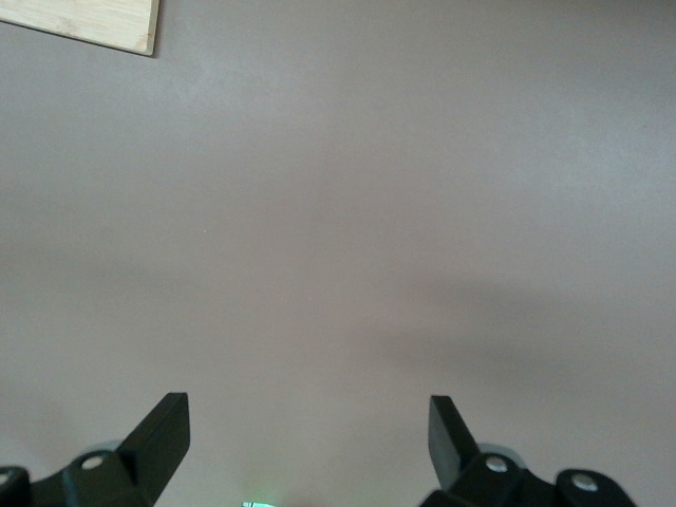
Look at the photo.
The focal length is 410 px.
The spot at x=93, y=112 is 0.0 cm above the tabletop.
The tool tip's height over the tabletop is 39.3 cm.
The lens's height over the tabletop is 53.8 cm.
